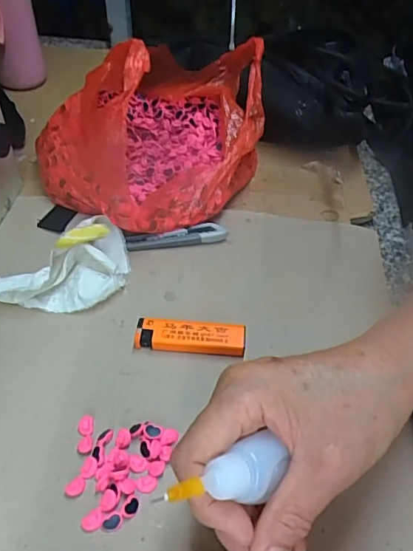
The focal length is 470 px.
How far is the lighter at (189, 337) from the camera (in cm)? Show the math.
Edge pixels: (135, 331), (245, 340)
Physical size ≈ 8.3 cm
Apparent size = √((245 - 135)² + (340 - 331)²) = 110 px
Distance = focal length · physical size / apparent size = 470 · 8.3 / 110 = 35.5 cm
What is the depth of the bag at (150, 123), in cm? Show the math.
Edge pixels: (38, 136), (261, 135)
Physical size ≈ 20.4 cm
Apparent size = √((261 - 38)² + (136 - 135)²) = 223 px
Distance = focal length · physical size / apparent size = 470 · 20.4 / 223 = 43.0 cm
